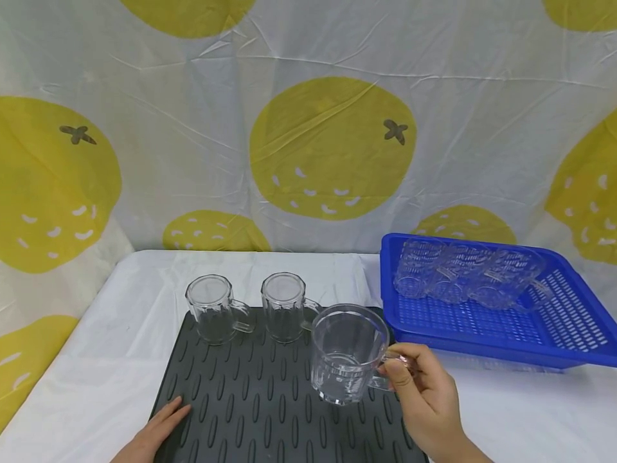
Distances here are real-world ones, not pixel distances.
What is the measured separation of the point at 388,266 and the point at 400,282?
0.321 ft

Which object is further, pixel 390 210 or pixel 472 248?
pixel 390 210

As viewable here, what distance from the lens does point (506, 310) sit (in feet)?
2.024

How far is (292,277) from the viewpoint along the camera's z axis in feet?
1.699

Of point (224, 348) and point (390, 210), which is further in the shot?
point (390, 210)

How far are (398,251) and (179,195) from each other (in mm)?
494

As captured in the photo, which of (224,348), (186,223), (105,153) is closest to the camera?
(224,348)

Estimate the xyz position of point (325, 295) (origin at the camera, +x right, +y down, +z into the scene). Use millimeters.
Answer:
(36, 153, 649)

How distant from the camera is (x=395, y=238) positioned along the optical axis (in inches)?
25.01

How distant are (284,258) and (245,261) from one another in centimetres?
9.9

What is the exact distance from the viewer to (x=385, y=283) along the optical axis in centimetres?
54.7

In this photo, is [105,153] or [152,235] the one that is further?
[152,235]

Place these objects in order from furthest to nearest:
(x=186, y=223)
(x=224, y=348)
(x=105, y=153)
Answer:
(x=186, y=223), (x=105, y=153), (x=224, y=348)

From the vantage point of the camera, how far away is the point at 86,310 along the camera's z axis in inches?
23.21

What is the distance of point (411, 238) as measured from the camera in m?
0.625

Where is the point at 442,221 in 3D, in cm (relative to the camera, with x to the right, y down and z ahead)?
(32.0, -2.6, 73.8)

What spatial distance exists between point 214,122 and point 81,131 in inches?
10.14

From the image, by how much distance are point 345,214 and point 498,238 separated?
372 millimetres

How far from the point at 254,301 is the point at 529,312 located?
54.2 centimetres

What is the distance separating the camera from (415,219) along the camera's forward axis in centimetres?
71.5

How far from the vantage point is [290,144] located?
57.6 centimetres

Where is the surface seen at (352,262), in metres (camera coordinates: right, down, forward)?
(0.106, 0.082, 0.729)

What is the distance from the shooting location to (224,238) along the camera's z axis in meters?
0.730
